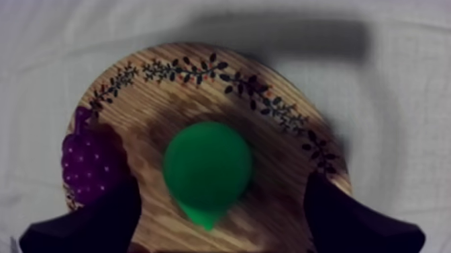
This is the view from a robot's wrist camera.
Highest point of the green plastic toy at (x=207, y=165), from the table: 5.4 cm.
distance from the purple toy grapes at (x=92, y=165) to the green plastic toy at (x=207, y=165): 10.8 cm.
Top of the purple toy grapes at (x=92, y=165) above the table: 5.6 cm.
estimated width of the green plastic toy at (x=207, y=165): 5.9 cm.
